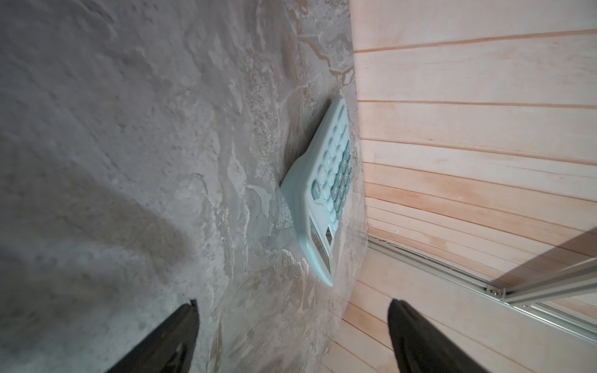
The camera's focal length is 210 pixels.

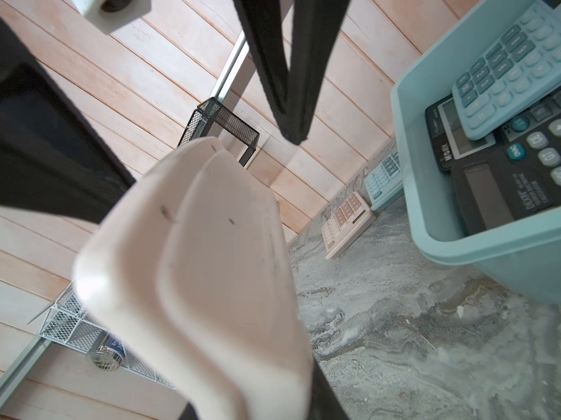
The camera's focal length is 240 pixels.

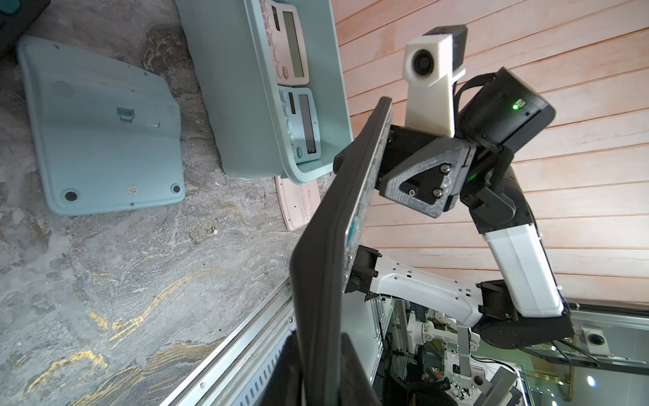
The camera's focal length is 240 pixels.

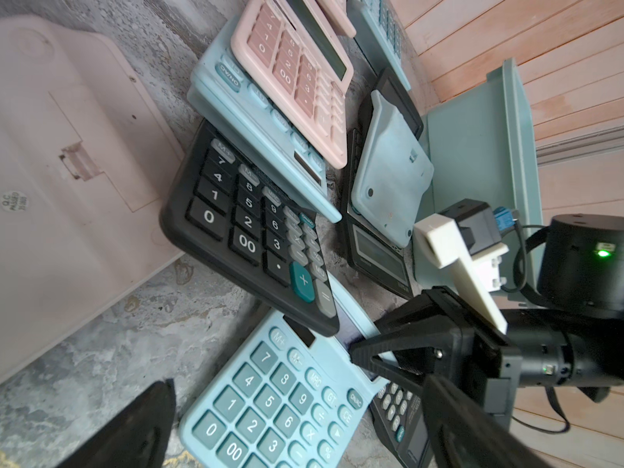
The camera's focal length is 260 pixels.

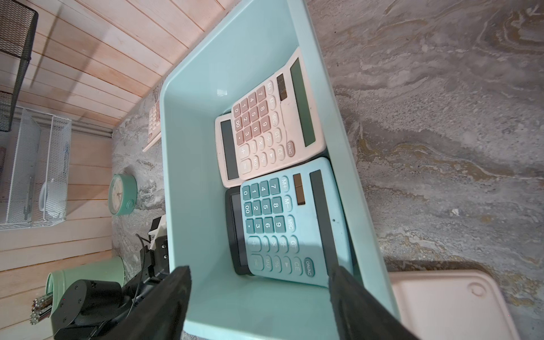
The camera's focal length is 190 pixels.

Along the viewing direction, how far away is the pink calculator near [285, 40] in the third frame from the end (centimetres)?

38.6 centimetres

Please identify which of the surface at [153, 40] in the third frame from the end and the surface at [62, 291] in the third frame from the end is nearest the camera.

the surface at [62, 291] in the third frame from the end

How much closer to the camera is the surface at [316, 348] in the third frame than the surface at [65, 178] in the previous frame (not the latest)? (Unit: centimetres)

4.5 centimetres

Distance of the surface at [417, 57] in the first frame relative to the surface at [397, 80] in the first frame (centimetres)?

3.2 centimetres

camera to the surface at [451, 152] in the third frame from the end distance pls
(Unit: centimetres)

19.9 centimetres

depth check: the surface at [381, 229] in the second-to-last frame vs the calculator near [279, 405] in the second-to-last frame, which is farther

the surface at [381, 229] in the second-to-last frame

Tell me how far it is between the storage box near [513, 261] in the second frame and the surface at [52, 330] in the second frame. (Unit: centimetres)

62.8 centimetres

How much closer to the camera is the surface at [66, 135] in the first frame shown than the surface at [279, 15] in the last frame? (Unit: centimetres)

13.2 centimetres

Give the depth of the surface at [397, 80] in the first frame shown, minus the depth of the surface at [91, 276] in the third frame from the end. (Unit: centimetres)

4.5 centimetres

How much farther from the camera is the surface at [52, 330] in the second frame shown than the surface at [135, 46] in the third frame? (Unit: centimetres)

12.2 centimetres

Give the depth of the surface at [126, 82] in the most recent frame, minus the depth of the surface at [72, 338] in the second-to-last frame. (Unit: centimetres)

49.0 centimetres

